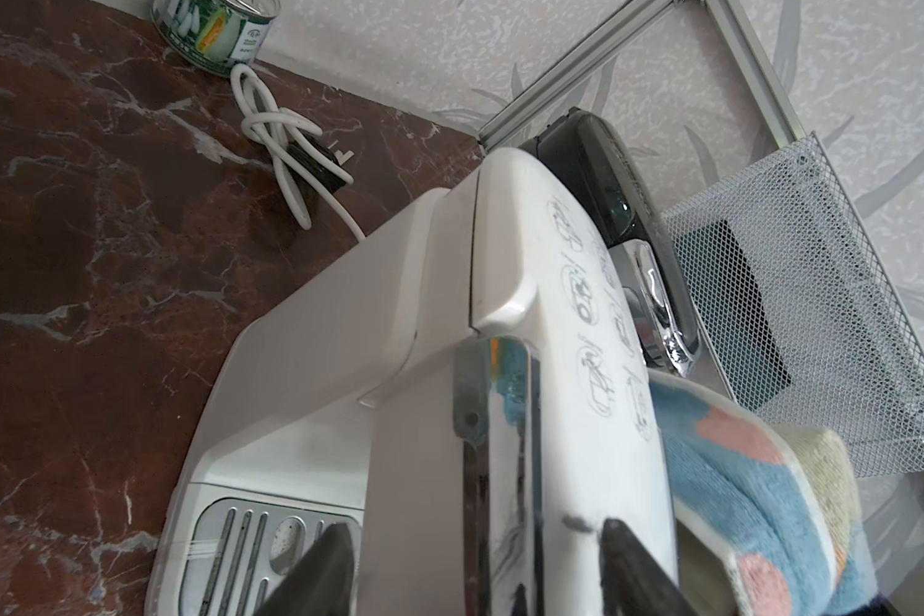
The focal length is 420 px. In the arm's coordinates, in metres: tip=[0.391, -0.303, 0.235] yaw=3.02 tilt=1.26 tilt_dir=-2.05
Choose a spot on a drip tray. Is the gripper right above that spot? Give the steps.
Drip tray: at (253, 539)
Where the gripper would land: (476, 541)
Offset right in the image ≈ 0.030 m (as if seen from straight overhead; perspective puts the point's pixel left of the landing spot)
Offset up in the image ≈ 0.026 m
Image right, in the arm's axes = (cos(yaw), sin(yaw)) = (cos(3.02), sin(3.02)) = (-0.993, 0.121)
Image up, in the arm's axes = (-sin(yaw), cos(yaw)) = (-0.121, -0.993)
Move = offset right × image right + offset up × image up = 0.030 × (-0.993, 0.121) + 0.026 × (-0.121, -0.993) = (-0.033, -0.022) m
Target = tip + move = (0.391, -0.303) + (-0.033, -0.022) = (0.358, -0.325) m
Length of the move = √((-0.033)² + (-0.022)²) = 0.040 m
Lined up (within 0.02 m)? 0.040 ≥ 0.02, so no
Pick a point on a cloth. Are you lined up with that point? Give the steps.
Cloth: at (765, 487)
Where the gripper would land: (476, 541)
Offset right in the image ≈ 0.110 m
Offset up in the image ≈ 0.025 m
Image right, in the arm's axes = (cos(yaw), sin(yaw)) = (cos(3.02), sin(3.02)) = (-0.993, 0.121)
Image up, in the arm's axes = (-sin(yaw), cos(yaw)) = (-0.121, -0.993)
Move = offset right × image right + offset up × image up = 0.110 × (-0.993, 0.121) + 0.025 × (-0.121, -0.993) = (-0.112, -0.012) m
Target = tip + move = (0.391, -0.303) + (-0.112, -0.012) = (0.279, -0.315) m
Length of the move = √((-0.112)² + (-0.012)²) = 0.113 m
Lined up (within 0.02 m)? 0.113 ≥ 0.02, so no
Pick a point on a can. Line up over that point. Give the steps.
Can: at (216, 5)
Where the gripper would land: (476, 541)
Offset right in the image ≈ -0.118 m
Offset up in the image ≈ 0.334 m
Image right, in the arm's axes = (cos(yaw), sin(yaw)) = (cos(3.02), sin(3.02)) = (-0.993, 0.121)
Image up, in the arm's axes = (-sin(yaw), cos(yaw)) = (-0.121, -0.993)
Move = offset right × image right + offset up × image up = -0.118 × (-0.993, 0.121) + 0.334 × (-0.121, -0.993) = (0.077, -0.346) m
Target = tip + move = (0.391, -0.303) + (0.077, -0.346) = (0.468, -0.649) m
Length of the move = √(0.077² + (-0.346)²) = 0.354 m
Lined up before the move (within 0.02 m)? 0.354 ≥ 0.02, so no
